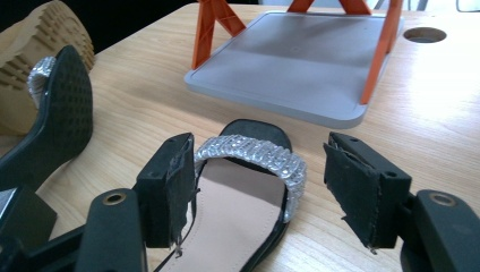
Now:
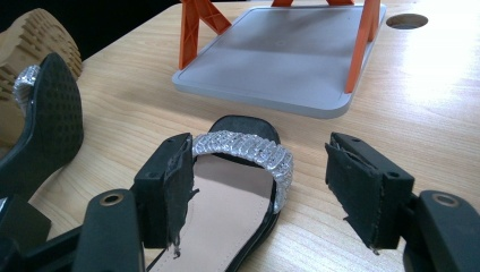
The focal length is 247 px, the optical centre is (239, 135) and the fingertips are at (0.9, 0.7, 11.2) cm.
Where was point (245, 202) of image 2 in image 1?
[255, 209]
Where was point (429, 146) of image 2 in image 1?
[445, 164]
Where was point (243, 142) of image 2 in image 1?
[257, 148]
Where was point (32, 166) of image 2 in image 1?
[41, 157]
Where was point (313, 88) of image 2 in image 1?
[327, 97]
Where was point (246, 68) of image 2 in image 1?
[259, 72]
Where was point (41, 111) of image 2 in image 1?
[54, 103]
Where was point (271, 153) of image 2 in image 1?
[285, 161]
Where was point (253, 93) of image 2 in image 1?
[266, 98]
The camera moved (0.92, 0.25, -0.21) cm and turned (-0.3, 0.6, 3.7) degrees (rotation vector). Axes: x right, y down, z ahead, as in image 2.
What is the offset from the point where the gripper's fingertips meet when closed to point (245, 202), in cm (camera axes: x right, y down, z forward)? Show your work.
Match in image 1: (255, 209)
Lens distortion: small
Corrected for the turn = (255, 209) rotated by (0.3, -0.6, -3.7) degrees = (257, 206)
Parallax in x = 257 − 245 = 12 px
Pixels from centre = 257 − 239 = 18 px
Depth = (focal length × move right − pixels from centre × move ahead) ÷ parallax = (247 × 0.92 − 18 × (-0.21)) ÷ 12 = (227.24 − (-3.78)) ÷ 12 = 231.02 ÷ 12 = 19.3 cm
Right of the camera = (x − centre x) × depth ÷ focal length = (245 − 239) × 19.3 ÷ 247 = 0.5 cm
Down from the camera = (y − centre y) × depth ÷ focal length = (202 − 135) × 19.3 ÷ 247 = 5.2 cm
From the fingertips = (right, down, depth) − fingertips = (0.5, 5.2, 19.3) − (0.9, 0.7, 11.2) = (-0.4, 4.5, 8.1) cm
Between the fingers? no
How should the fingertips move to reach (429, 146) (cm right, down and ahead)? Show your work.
Match in image 1: (445, 164)
Lens distortion: small
Corrected for the turn = (445, 164) rotated by (0.3, -0.6, -3.7) degrees = (442, 149)
Parallax in x = 442 − 429 = 13 px
Pixels from centre = 442 − 239 = 203 px
Depth = (focal length × move right − pixels from centre × move ahead) ÷ parallax = (247 × 0.92 − 203 × (-0.21)) ÷ 13 = (227.24 − (-42.63)) ÷ 13 = 269.87 ÷ 13 = 20.8 cm
Right of the camera ≈ 16.2 cm
Down from the camera ≈ 1.0 cm
From the fingertips = (right, down, depth) − fingertips = (16.2, 1.0, 20.8) − (0.9, 0.7, 11.2) = (15.3, 0.3, 9.6) cm
Between the fingers? no
